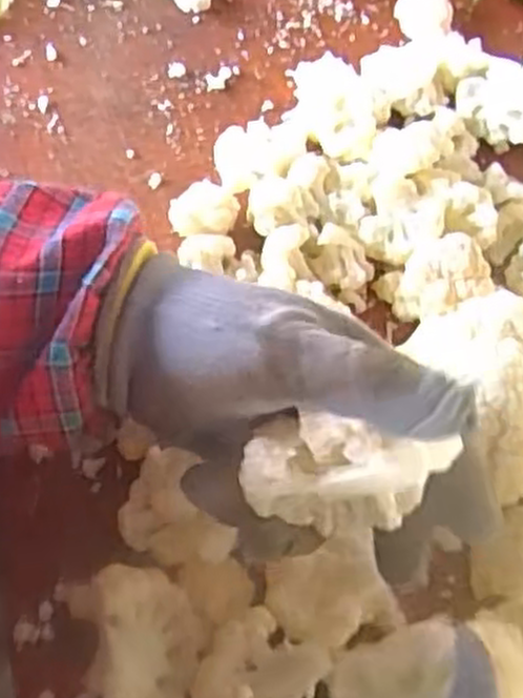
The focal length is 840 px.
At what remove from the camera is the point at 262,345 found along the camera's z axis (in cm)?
26.5

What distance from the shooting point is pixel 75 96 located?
49.4 centimetres

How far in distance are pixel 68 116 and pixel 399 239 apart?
210 millimetres

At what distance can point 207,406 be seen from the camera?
0.957 ft

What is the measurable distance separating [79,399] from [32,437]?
25mm

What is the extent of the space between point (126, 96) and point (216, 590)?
295 millimetres

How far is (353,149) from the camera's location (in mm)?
468

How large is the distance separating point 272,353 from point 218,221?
0.617ft

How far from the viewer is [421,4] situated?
53.7 cm

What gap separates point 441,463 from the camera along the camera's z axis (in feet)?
0.93

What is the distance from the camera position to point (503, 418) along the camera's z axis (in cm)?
38.6

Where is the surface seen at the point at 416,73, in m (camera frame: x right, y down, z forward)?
(0.091, -0.164, 0.493)

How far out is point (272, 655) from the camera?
1.172 ft

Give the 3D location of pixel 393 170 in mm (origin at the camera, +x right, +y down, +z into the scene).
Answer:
(68, -95, 446)

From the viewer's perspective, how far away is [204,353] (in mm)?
271

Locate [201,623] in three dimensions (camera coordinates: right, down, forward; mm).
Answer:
(-28, 111, 372)
